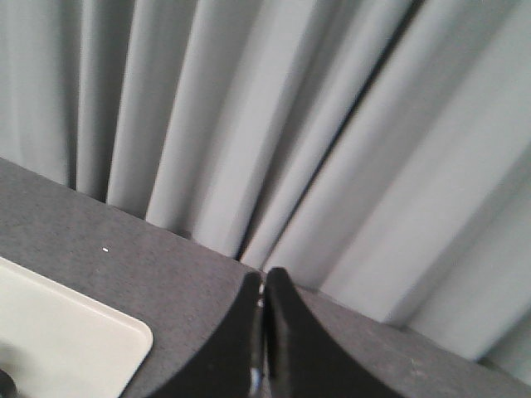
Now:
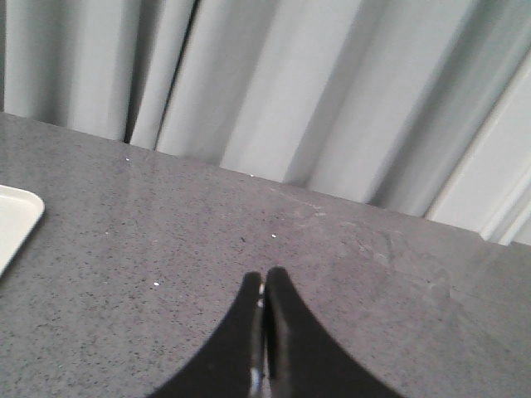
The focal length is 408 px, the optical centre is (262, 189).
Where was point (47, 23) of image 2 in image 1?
[187, 156]
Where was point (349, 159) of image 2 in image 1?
[461, 314]
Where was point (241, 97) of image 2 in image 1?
[349, 235]
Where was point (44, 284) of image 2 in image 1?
out of view
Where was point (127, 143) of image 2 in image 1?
[236, 258]
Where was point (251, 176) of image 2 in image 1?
[350, 308]
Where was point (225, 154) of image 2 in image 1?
[326, 280]
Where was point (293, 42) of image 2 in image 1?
[410, 198]
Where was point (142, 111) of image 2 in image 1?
[253, 237]
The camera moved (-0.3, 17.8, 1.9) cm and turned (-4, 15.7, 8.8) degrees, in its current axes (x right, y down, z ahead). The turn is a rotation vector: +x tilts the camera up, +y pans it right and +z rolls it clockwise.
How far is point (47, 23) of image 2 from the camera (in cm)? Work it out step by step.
Match in image 1: (187, 156)
Lens distortion: small
With the camera's turn undone = (187, 156) rotated by (4, -15.7, -8.8) degrees = (54, 145)
Parallax in y = 145 - 23 = 122 px
Pixels from centre = 145 - 189 = -44 px
Depth = (focal length × move down - pixels from centre × move ahead) / parallax = (408 × 17.8 - (-44) × 1.9) / 122 = (7262.4 - (-83.6)) / 122 = 7346 / 122 = 60.2 cm
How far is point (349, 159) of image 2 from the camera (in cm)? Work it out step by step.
Match in image 1: (461, 314)
Lens distortion: small
With the camera's turn undone = (461, 314) rotated by (4, -15.7, -8.8) degrees = (347, 253)
Parallax in y = 253 - 159 = 94 px
Pixels from centre = 253 - 189 = 64 px
Depth = (focal length × move down - pixels from centre × move ahead) / parallax = (408 × 17.8 - 64 × 1.9) / 94 = (7262.4 - 121.6) / 94 = 7140.8 / 94 = 76.0 cm
